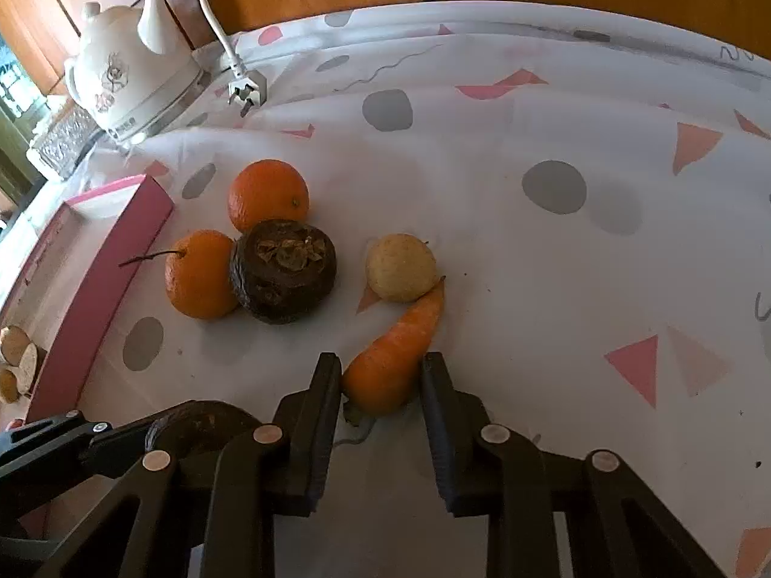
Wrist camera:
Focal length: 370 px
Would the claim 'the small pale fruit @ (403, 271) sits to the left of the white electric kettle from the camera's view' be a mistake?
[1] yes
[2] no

[1] yes

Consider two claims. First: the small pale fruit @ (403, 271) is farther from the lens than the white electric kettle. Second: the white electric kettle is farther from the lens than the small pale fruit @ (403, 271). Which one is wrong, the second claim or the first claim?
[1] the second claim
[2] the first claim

[2] the first claim

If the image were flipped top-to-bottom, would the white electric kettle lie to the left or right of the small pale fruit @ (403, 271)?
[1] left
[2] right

[1] left

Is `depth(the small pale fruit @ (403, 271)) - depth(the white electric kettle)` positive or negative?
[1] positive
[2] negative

[2] negative

